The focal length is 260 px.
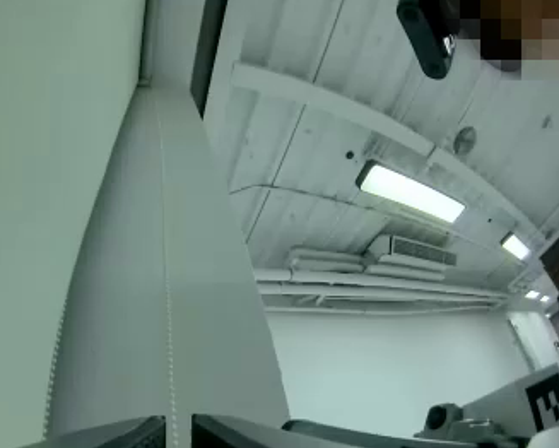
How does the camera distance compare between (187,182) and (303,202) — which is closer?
(187,182)

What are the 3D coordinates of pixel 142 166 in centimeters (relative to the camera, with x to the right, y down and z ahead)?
(-24.8, -12.0, 45.1)

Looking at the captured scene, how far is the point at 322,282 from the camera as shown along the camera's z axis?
7.820ft

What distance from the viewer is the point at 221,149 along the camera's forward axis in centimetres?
169.3

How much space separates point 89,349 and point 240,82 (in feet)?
4.555

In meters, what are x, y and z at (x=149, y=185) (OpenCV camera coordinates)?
(-0.215, -0.075, 0.412)

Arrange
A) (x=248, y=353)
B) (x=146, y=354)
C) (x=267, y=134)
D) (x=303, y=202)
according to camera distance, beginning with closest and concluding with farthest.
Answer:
1. (x=146, y=354)
2. (x=248, y=353)
3. (x=267, y=134)
4. (x=303, y=202)

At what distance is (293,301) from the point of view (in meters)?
2.421

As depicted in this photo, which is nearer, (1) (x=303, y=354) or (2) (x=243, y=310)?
(2) (x=243, y=310)

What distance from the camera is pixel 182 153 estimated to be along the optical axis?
54.2 centimetres

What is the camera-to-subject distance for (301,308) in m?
2.407

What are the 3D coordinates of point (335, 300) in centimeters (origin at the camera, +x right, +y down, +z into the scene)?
(61.0, 76.3, 271.0)

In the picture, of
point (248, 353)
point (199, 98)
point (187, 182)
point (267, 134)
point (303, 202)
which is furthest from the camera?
point (303, 202)

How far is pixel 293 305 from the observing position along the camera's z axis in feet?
7.837

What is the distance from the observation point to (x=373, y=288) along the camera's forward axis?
277.0 centimetres

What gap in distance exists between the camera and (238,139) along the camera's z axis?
5.584 ft

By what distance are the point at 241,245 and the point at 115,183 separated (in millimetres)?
242

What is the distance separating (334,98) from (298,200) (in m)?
0.879

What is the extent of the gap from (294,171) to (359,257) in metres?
1.302

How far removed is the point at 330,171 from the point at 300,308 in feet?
4.001

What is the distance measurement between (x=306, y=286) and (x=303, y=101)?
4.778ft

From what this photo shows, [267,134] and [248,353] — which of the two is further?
[267,134]

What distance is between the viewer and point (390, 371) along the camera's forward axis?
2.488 meters
